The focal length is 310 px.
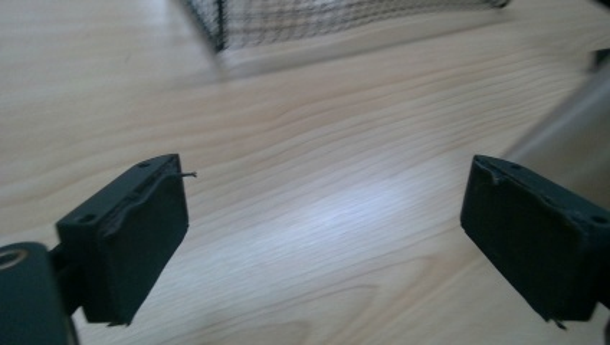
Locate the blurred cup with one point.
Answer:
(568, 121)

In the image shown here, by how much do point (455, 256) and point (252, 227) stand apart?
0.392ft

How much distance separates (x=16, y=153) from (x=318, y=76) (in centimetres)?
20.2

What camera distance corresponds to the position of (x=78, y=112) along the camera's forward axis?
0.196 meters

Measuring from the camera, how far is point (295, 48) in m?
0.269

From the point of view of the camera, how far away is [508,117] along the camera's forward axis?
26.7 centimetres

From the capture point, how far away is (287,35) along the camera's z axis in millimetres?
277

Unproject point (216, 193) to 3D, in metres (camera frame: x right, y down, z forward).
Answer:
(-0.052, 0.012, 0.183)

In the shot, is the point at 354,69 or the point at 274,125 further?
the point at 354,69

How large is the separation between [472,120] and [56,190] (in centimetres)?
29.1

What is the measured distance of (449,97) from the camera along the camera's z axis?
0.267 metres

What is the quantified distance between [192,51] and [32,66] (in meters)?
0.105

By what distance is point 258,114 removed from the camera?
0.720 feet

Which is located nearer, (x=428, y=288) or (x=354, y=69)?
(x=428, y=288)

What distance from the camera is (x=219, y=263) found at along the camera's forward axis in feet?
0.529

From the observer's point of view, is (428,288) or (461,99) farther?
(461,99)

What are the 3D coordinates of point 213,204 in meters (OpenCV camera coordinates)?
(-0.052, 0.018, 0.178)

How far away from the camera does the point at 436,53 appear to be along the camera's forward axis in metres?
0.302
